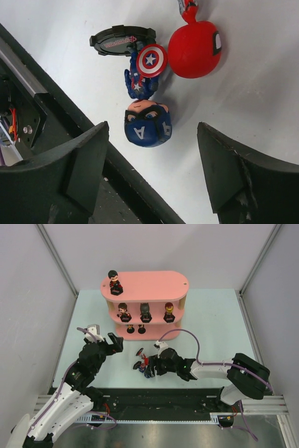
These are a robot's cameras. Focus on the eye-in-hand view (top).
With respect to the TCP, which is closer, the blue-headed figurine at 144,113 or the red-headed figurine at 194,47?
blue-headed figurine

